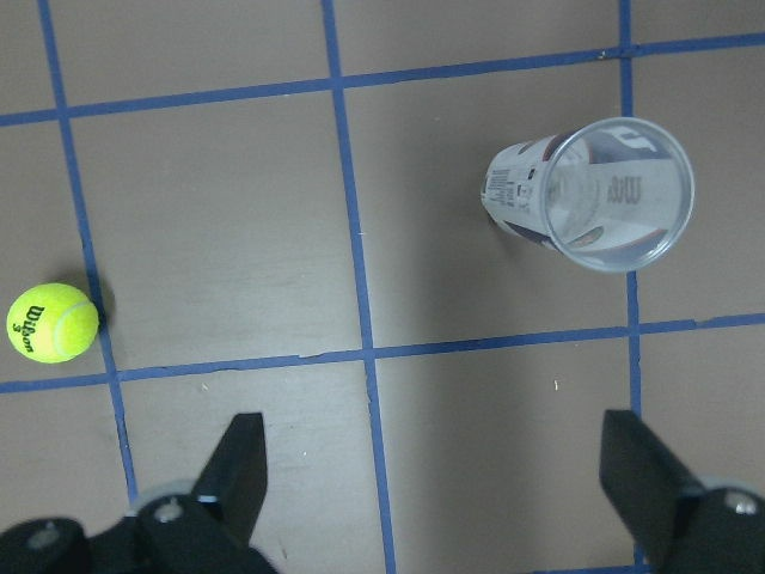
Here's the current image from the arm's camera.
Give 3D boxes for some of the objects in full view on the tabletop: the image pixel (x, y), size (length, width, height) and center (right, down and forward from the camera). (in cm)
1. yellow tennis ball: [49, 323], [6.2, 5.6, 6.2], [-27.0, 2.8, 47.6] cm

